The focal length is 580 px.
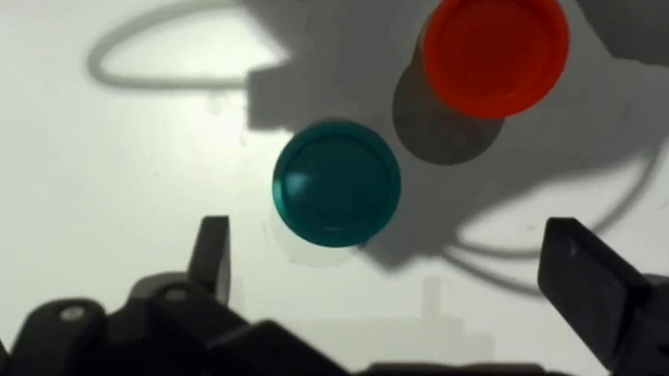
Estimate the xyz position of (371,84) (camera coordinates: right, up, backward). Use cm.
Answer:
(1.7, 4.8, -27.0)

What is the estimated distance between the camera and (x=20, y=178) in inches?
10.98

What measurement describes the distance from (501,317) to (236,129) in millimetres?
166

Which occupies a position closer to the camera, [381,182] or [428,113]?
[381,182]

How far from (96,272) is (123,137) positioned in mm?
75

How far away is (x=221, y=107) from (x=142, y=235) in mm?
79

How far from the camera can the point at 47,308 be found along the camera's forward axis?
0.341 ft

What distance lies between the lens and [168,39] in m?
0.26

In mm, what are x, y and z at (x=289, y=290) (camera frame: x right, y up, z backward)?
(-24, -53, -302)

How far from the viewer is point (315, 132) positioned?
221 millimetres

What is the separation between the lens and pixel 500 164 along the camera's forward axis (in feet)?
0.93

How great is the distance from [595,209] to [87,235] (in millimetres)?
252

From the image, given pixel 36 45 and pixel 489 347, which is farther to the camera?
pixel 489 347

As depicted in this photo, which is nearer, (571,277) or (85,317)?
(85,317)

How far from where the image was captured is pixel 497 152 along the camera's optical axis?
282mm

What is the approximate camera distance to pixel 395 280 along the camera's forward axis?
0.30 meters

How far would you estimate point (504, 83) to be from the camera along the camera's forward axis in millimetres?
220

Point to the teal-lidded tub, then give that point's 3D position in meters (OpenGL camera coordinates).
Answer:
(336,183), at (0.000, 0.002, -0.227)
